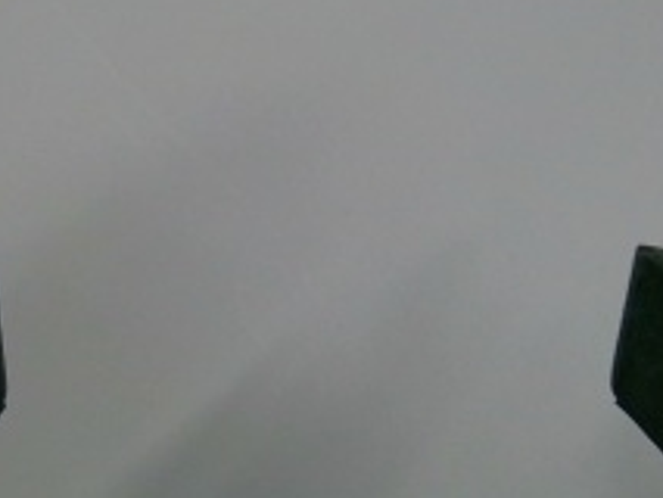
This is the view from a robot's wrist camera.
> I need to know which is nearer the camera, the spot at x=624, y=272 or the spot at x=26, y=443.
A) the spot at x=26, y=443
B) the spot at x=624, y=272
A) the spot at x=26, y=443
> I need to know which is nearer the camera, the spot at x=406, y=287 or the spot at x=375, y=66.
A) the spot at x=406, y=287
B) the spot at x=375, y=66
A) the spot at x=406, y=287
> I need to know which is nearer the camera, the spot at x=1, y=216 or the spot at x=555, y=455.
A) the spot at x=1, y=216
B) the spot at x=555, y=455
B) the spot at x=555, y=455
